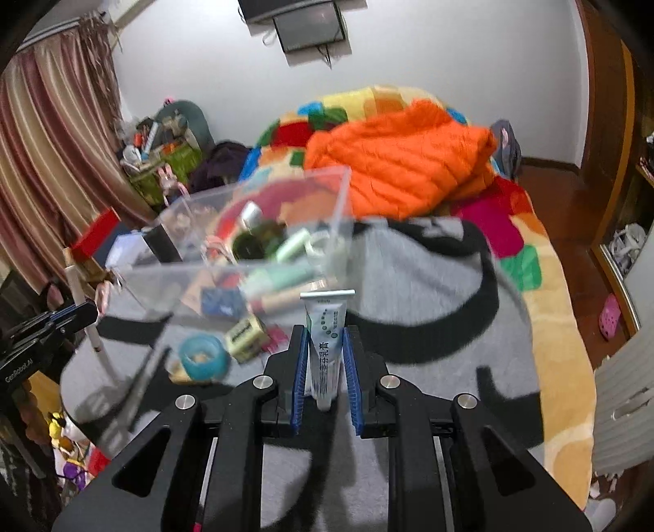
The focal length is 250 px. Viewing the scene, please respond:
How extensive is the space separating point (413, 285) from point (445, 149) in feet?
1.173

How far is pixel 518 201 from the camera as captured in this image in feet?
1.454

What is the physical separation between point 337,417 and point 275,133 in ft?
2.899

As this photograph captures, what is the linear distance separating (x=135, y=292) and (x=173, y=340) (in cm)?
8.4

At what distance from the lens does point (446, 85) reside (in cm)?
116.4

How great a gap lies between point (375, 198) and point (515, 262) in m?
0.291

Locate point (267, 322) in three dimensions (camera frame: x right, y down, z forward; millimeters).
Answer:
(-48, 45, 218)

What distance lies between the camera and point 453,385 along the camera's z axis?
14.6 centimetres

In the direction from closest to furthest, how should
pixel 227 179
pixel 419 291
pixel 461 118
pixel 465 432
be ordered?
pixel 465 432
pixel 419 291
pixel 461 118
pixel 227 179

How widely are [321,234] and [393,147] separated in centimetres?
35.4

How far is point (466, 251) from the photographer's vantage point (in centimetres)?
21.5

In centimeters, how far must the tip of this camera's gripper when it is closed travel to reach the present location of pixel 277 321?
9.3

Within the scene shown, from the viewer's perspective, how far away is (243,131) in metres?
1.620

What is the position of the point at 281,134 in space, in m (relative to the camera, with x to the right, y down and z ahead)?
(-0.141, -0.478, 0.779)

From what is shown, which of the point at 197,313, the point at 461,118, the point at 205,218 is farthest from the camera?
the point at 461,118

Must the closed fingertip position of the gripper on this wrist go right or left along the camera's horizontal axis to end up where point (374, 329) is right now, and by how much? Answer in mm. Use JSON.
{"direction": "right", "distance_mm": 41}

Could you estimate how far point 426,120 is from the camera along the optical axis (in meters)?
0.520

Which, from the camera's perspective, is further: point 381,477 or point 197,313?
point 197,313

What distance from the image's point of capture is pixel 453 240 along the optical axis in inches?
8.87

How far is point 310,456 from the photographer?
0.427 feet

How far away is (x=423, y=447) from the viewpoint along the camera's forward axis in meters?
0.048

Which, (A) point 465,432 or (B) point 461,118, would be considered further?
(B) point 461,118

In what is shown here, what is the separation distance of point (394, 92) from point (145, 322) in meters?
0.943

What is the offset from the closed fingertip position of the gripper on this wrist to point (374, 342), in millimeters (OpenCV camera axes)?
(40, 18, 59)

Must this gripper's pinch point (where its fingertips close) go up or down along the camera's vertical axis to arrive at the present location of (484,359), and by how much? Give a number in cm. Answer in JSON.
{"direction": "down", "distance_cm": 2.8}

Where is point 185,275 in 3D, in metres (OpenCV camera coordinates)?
(-0.114, 0.003, 0.191)

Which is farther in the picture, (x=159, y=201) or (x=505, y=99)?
(x=159, y=201)
